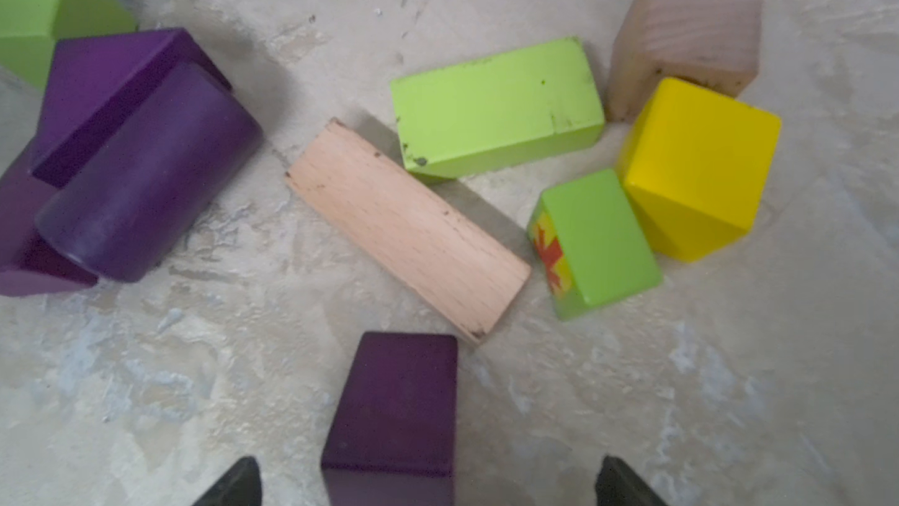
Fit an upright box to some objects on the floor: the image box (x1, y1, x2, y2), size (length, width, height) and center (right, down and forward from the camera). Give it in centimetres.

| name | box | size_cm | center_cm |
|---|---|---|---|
| purple cylinder block | [36, 62, 262, 282] | [5.9, 2.3, 3.0] | [-8.4, -1.9, 12.4] |

